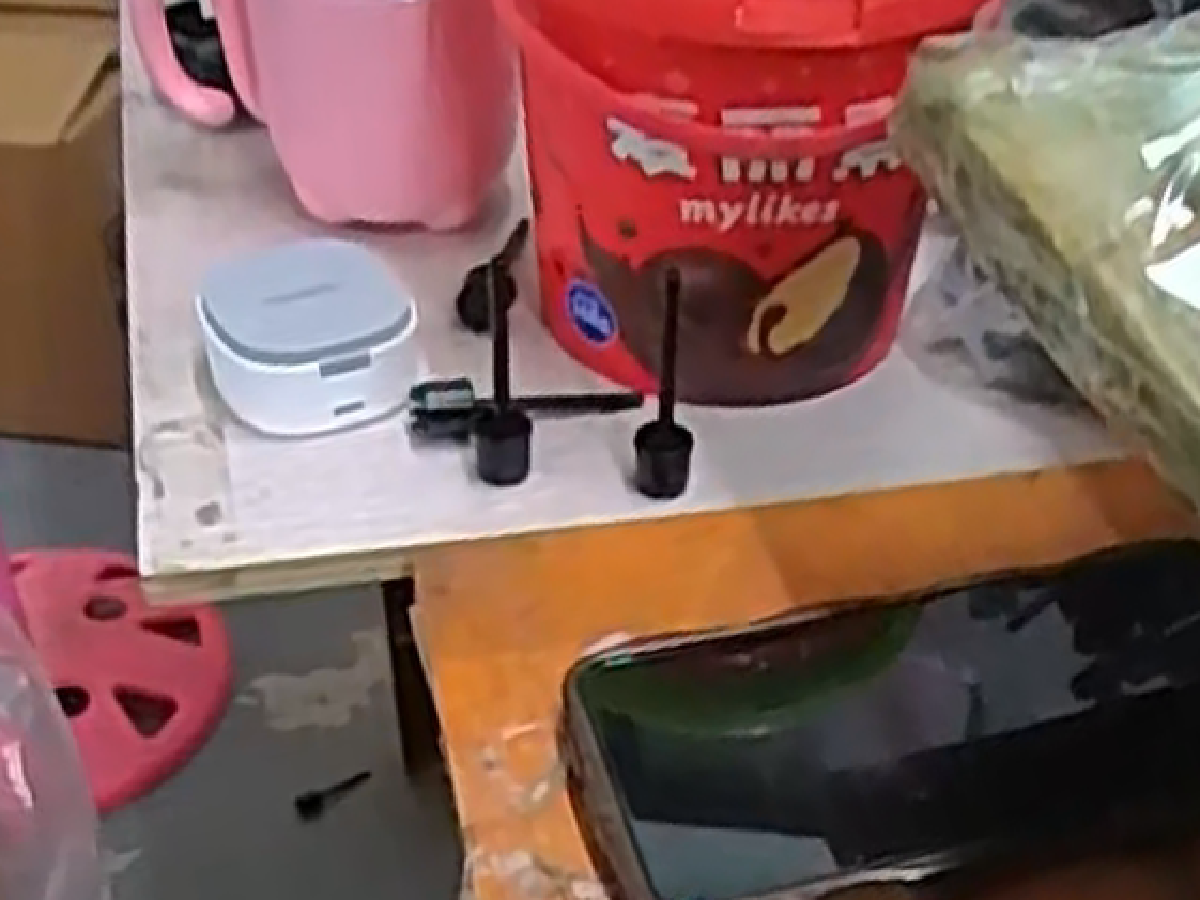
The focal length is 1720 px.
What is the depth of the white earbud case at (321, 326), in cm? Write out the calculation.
Edge pixels: (198, 329), (418, 329)
Actual span ≈ 5.9 cm
Apparent span = 418 − 198 = 220 px
Distance = focal length × actual span ÷ apparent span = 1720 × 5.9 ÷ 220 = 46.1 cm
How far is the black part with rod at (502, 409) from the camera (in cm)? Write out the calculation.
Edge pixels: (506, 243), (506, 487)
Actual span ≈ 6.7 cm
Apparent span = 487 − 243 = 244 px
Distance = focal length × actual span ÷ apparent span = 1720 × 6.7 ÷ 244 = 47.2 cm
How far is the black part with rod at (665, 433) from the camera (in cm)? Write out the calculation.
Edge pixels: (672, 267), (665, 502)
Actual span ≈ 5.9 cm
Apparent span = √((672 − 665)² + (502 − 267)²) = 235 px
Distance = focal length × actual span ÷ apparent span = 1720 × 5.9 ÷ 235 = 43.2 cm
